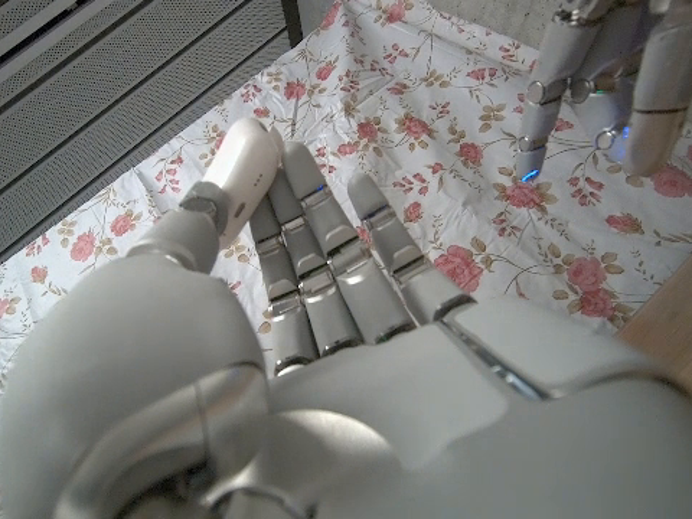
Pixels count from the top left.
Could you check which is nearer to the camera, the spot at (408, 198) or the spot at (28, 30)?
a: the spot at (28, 30)
b: the spot at (408, 198)
b: the spot at (408, 198)
Estimate, in the real 3D scene, the distance from the spot at (408, 198) to the spot at (28, 30).
a: 683 mm
b: 1273 mm
b: 1273 mm
how much behind the spot at (71, 22) is the spot at (123, 160)
a: 1571 mm
b: 170 mm
c: 748 mm
d: 357 mm
d: 357 mm
Which is at a greater distance from the camera, the spot at (54, 183) or the spot at (485, 173)?
a: the spot at (485, 173)
b: the spot at (54, 183)
b: the spot at (54, 183)
Quick one: depth of the spot at (56, 163)?
a: 730 mm
b: 1141 mm
b: 1141 mm
What's the straight distance from the spot at (123, 160) over to the spot at (54, 183)?
a: 398 mm
b: 279 mm
b: 279 mm
